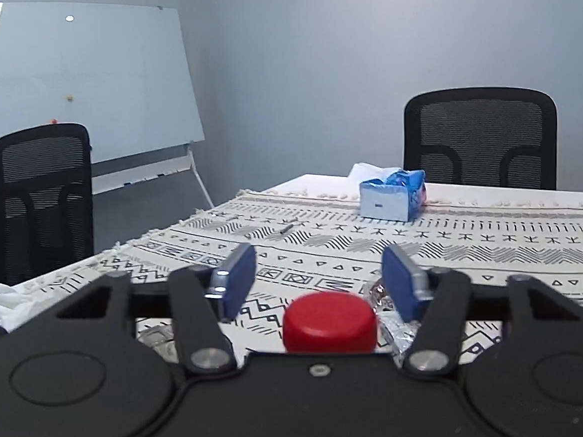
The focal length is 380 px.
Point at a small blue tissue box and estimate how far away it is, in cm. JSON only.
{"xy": [398, 196], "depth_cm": 71.4}
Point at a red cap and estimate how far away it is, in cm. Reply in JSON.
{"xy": [320, 322], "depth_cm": 10.8}
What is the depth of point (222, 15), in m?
2.308
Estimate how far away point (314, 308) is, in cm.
11.5
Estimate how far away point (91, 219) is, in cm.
81.7
